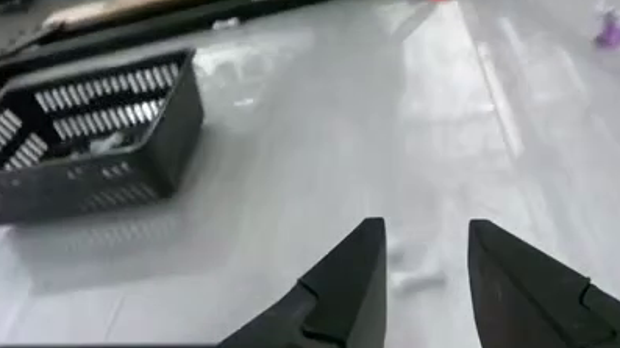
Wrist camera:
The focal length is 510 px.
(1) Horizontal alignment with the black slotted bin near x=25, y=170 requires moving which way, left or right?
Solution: left
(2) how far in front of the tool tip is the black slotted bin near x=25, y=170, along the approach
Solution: approximately 170 mm
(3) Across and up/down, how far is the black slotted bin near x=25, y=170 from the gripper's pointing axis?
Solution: left by 216 mm, down by 53 mm
